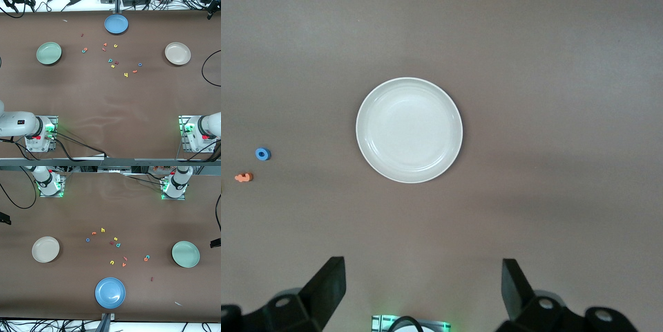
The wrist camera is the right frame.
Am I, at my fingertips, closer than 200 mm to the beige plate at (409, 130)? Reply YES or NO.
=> NO.
